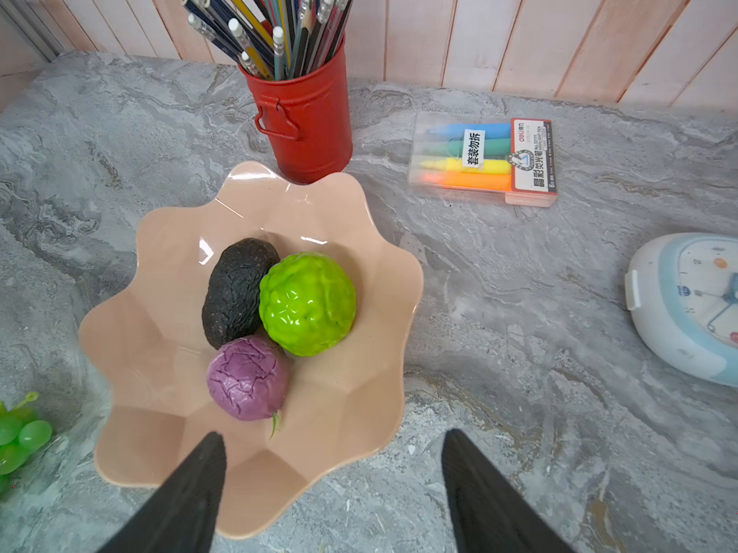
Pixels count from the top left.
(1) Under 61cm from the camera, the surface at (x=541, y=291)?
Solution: Yes
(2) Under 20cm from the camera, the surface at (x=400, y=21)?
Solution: No
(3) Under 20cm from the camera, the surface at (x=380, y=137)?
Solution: No
